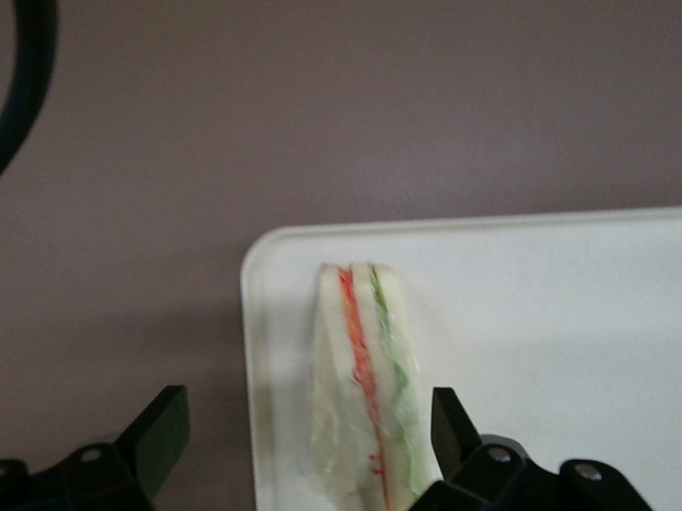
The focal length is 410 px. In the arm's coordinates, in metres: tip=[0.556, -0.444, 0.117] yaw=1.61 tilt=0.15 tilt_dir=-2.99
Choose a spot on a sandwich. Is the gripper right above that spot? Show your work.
Sandwich: pixel (362, 395)
Spot straight below the gripper: (321, 360)
Gap right in the image ≈ 0.021 m
Gap up in the image ≈ -0.013 m
Image right, in the arm's axes = (cos(yaw), sin(yaw)) = (cos(1.61), sin(1.61)) = (-0.039, 0.999)
Image up, in the arm's axes = (-sin(yaw), cos(yaw)) = (-0.999, -0.039)
Move = gap right × image right + gap up × image up = 0.021 × (-0.039, 0.999) + (-0.013) × (-0.999, -0.039) = (0.012, 0.021) m
Goal = tip + move = (0.556, -0.444) + (0.012, 0.021) = (0.568, -0.423) m
Length of the move = √(0.012² + 0.021²) = 0.024 m
Lined up (within 0.02 m)? 0.024 ≥ 0.02, so no
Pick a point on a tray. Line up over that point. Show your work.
Tray: pixel (554, 320)
Spot straight below the gripper: (321, 360)
Gap right in the image ≈ 0.152 m
Gap up in the image ≈ 0.008 m
Image right, in the arm's axes = (cos(yaw), sin(yaw)) = (cos(1.61), sin(1.61)) = (-0.039, 0.999)
Image up, in the arm's axes = (-sin(yaw), cos(yaw)) = (-0.999, -0.039)
Move = gap right × image right + gap up × image up = 0.152 × (-0.039, 0.999) + 0.008 × (-0.999, -0.039) = (-0.014, 0.152) m
Goal = tip + move = (0.556, -0.444) + (-0.014, 0.152) = (0.542, -0.292) m
Length of the move = √((-0.014)² + 0.152²) = 0.153 m
Already lined up (within 0.02 m)? 0.153 ≥ 0.02, so no
